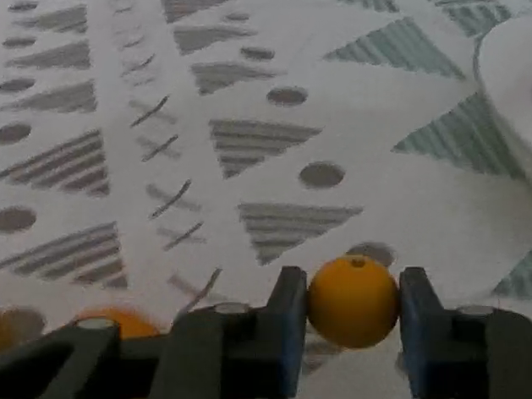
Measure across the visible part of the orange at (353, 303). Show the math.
Physical size ~ 2.2 cm
Edge pixels: (353, 255), (353, 348)
Apparent size = 348 - 255 = 93 px
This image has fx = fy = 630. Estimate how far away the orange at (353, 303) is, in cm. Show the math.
Distance = focal length * physical size / apparent size = 630 * 2.2 / 93 = 14.9 cm
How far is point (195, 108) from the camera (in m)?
0.277
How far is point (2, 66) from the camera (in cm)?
28.5
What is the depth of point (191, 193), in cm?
24.0
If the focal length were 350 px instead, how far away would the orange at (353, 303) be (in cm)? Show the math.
Distance = focal length * physical size / apparent size = 350 * 2.2 / 93 = 8.3 cm
